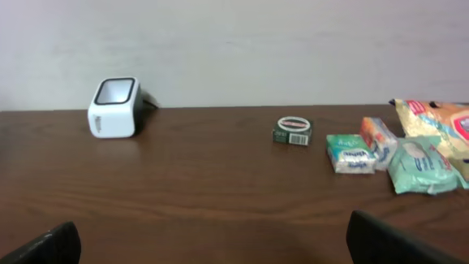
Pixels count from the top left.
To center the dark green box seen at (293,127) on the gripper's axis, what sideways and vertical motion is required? Right: 6 inches; down: 4 inches.
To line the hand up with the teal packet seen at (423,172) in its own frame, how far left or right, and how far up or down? Right: 11 inches; down: 4 inches.
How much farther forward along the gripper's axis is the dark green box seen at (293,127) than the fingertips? Approximately 14 inches.
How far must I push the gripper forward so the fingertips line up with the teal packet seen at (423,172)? Approximately 9 inches.
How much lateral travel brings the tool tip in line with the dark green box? Right: 6 inches.
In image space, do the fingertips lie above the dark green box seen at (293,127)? No.
